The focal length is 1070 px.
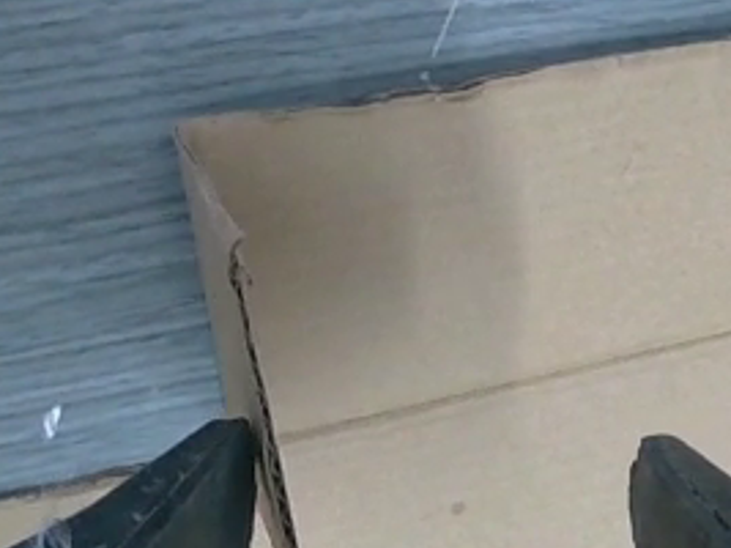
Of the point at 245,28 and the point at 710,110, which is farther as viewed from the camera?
the point at 710,110

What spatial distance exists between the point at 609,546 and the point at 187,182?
113mm

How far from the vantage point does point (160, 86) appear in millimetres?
179

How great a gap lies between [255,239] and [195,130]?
0.069ft

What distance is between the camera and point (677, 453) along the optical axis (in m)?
0.128

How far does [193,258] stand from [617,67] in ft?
0.274

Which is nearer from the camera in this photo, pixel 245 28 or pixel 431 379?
pixel 245 28

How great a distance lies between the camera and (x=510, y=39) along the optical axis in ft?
0.622

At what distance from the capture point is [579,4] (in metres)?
0.191

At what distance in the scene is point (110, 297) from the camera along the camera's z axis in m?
0.185

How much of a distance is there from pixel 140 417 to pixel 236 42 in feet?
0.219

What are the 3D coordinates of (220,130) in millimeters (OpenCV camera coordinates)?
(-24, -24, 182)

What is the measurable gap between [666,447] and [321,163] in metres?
0.083

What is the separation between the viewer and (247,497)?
14.7 centimetres

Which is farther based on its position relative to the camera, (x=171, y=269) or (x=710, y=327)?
(x=710, y=327)

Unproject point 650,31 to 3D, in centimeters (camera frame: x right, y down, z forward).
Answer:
(5.2, -4.4, 19.5)

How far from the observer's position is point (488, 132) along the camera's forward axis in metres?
0.192

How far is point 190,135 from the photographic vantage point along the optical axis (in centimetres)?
18.1

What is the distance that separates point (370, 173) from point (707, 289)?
0.238ft

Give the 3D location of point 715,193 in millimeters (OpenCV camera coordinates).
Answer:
(68, -16, 204)

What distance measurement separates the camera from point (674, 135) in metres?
0.200
